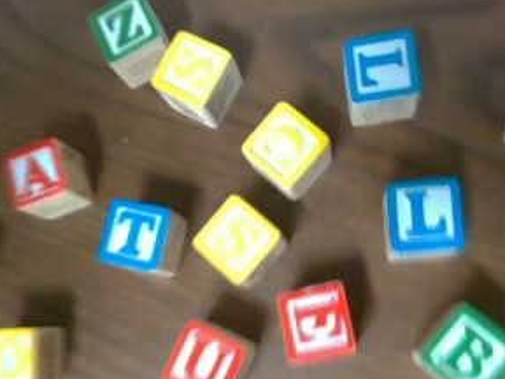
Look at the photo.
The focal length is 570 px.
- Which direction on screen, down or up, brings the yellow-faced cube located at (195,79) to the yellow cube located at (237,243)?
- Down.
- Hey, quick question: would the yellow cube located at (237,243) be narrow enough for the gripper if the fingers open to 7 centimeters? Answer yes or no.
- Yes.
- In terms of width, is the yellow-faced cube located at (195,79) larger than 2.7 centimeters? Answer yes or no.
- Yes.
